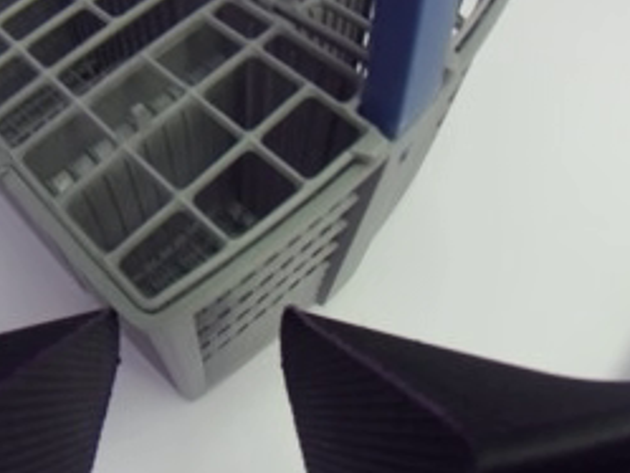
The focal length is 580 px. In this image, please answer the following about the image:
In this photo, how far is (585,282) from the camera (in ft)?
0.822

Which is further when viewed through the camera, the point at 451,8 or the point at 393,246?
the point at 393,246

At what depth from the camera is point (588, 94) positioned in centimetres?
30.3

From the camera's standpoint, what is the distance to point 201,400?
20.9cm

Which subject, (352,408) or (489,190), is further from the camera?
(489,190)

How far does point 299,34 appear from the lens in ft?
0.428

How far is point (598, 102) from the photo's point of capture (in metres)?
0.301

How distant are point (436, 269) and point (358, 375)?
15.8 centimetres

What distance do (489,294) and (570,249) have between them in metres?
0.052

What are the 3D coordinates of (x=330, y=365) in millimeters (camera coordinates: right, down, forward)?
(3, 24, 106)

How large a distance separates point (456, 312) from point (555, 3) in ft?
0.754

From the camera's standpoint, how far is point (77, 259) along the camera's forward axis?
10.5cm

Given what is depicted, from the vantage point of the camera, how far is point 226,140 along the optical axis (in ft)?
0.399

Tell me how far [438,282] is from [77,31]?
0.572ft

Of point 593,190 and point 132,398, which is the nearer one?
point 132,398

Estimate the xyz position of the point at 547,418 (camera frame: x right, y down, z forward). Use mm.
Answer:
(27, 21, 60)

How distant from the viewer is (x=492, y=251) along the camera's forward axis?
25.2 cm

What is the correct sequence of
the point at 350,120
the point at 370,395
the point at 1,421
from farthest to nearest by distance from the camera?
the point at 350,120, the point at 370,395, the point at 1,421

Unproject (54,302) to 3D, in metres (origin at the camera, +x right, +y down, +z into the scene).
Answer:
(-0.105, 0.029, 0.217)

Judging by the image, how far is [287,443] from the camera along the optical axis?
20.6cm

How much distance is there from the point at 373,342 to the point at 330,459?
25 millimetres

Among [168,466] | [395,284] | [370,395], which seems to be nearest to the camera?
[370,395]

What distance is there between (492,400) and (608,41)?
34.2 cm
